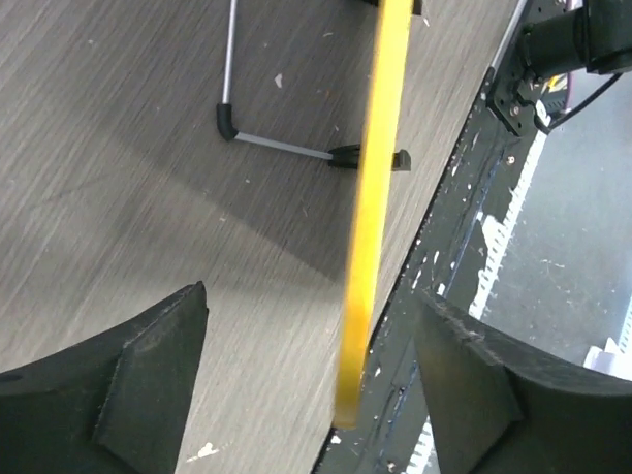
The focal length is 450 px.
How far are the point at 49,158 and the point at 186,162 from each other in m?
0.082

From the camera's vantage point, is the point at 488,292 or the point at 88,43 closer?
the point at 88,43

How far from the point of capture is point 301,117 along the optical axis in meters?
0.356

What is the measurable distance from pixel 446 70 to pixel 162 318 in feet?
1.398

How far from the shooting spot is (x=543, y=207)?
1.809 ft

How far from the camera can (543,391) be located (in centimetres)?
6.4

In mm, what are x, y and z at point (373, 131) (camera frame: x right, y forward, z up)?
(13, 100, 23)

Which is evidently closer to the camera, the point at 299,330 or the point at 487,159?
the point at 299,330

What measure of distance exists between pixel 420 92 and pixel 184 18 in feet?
0.752

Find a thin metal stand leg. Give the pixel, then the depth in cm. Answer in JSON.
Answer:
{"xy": [275, 143], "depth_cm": 34.2}

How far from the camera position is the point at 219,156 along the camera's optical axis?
318 mm

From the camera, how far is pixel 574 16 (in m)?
0.459

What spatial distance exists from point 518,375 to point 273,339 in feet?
0.938

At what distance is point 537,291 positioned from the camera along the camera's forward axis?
547 mm

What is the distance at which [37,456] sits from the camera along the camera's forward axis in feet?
0.198

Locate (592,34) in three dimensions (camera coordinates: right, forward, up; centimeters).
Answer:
(27.1, 43.7, 19.8)

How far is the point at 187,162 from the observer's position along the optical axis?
1.003 feet
